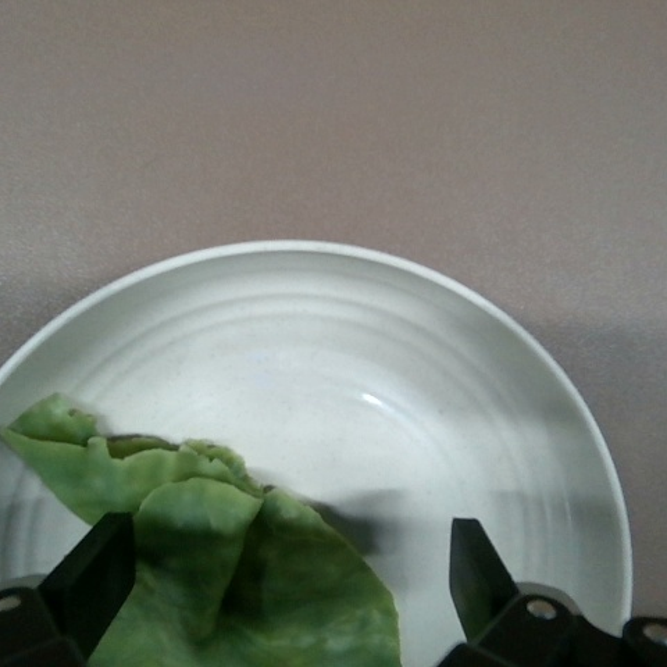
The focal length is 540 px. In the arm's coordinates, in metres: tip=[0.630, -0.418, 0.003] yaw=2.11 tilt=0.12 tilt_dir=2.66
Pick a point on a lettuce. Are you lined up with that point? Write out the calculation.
Lettuce: at (239, 584)
Going straight down, the gripper lands at: (293, 542)
Offset right in the image ≈ -0.016 m
Offset up in the image ≈ -0.009 m
Image right, in the arm's axes = (cos(yaw), sin(yaw)) = (cos(2.11), sin(2.11)) = (-0.513, 0.858)
Image up, in the arm's axes = (-sin(yaw), cos(yaw)) = (-0.858, -0.513)
Move = offset right × image right + offset up × image up = -0.016 × (-0.513, 0.858) + (-0.009) × (-0.858, -0.513) = (0.016, -0.009) m
Goal = tip + move = (0.630, -0.418) + (0.016, -0.009) = (0.646, -0.427) m
Distance to move = √(0.016² + (-0.009)²) = 0.018 m
Lined up (within 0.02 m)? 0.018 < 0.02, so yes
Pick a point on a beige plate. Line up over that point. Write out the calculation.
Beige plate: at (336, 361)
Going straight down, the gripper lands at: (293, 542)
Offset right in the image ≈ 0.014 m
Offset up in the image ≈ 0.055 m
Image right, in the arm's axes = (cos(yaw), sin(yaw)) = (cos(2.11), sin(2.11)) = (-0.513, 0.858)
Image up, in the arm's axes = (-sin(yaw), cos(yaw)) = (-0.858, -0.513)
Move = offset right × image right + offset up × image up = 0.014 × (-0.513, 0.858) + 0.055 × (-0.858, -0.513) = (-0.054, -0.016) m
Goal = tip + move = (0.630, -0.418) + (-0.054, -0.016) = (0.576, -0.434) m
Distance to move = √((-0.054)² + (-0.016)²) = 0.056 m
Lined up before moving (within 0.02 m)? 0.056 ≥ 0.02, so no
